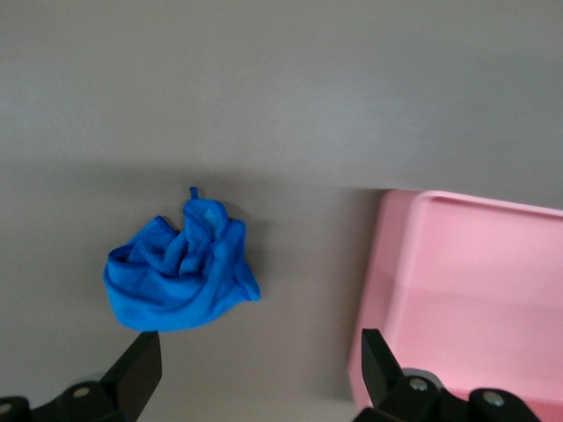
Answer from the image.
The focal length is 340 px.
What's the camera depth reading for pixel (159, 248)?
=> Roughly 336 mm.
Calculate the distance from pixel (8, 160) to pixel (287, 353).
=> Roughly 344 mm.
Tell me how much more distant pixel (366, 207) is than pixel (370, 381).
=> Roughly 213 mm.
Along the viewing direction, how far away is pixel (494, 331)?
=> Roughly 372 mm.
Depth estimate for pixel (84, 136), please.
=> Roughly 326 mm.
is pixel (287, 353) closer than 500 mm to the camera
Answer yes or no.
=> Yes.
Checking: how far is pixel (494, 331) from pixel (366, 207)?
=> Roughly 204 mm.
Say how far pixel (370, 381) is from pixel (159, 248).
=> Roughly 258 mm.
